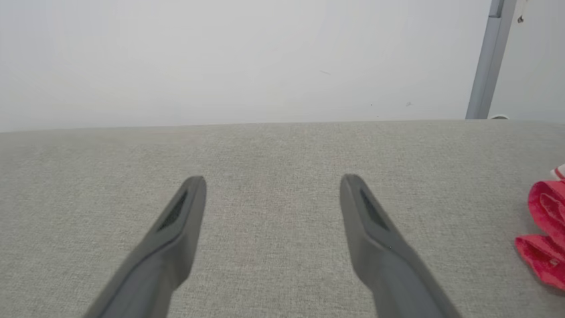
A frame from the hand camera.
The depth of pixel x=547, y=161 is 341 millimeters.
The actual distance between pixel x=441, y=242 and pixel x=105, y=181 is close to 318 millimeters.
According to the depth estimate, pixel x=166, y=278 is 77 millimeters from the camera.
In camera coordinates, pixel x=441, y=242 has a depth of 258 millimeters.
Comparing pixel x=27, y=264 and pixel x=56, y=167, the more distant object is pixel x=56, y=167.
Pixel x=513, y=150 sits 359 millimeters from the camera.
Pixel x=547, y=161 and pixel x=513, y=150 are 31 millimeters apart.
